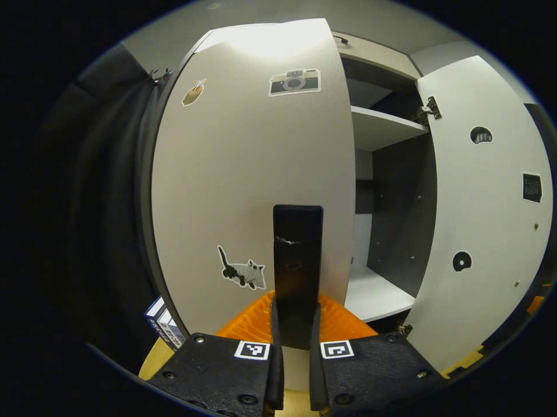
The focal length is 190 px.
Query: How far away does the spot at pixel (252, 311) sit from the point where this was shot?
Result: Close to 0.103 m.
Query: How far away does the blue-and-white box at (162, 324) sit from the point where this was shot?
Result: Close to 0.329 m.
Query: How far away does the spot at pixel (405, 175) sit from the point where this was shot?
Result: Close to 0.354 m.
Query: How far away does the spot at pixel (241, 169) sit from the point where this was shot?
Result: Close to 0.148 m.
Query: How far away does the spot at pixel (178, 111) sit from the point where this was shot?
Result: Close to 0.169 m.
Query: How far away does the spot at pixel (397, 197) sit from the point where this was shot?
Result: Close to 0.387 m.
